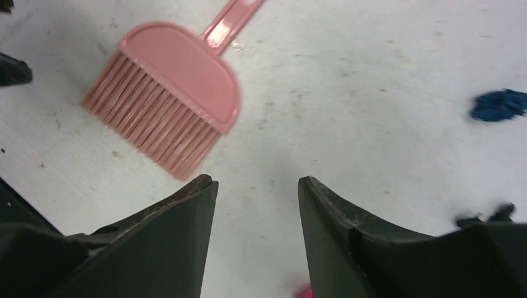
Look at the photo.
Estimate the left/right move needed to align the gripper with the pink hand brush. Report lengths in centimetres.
left 8.8
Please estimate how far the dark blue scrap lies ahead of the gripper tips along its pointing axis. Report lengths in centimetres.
11.2
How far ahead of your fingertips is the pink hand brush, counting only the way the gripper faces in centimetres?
11.9
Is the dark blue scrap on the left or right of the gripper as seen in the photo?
right
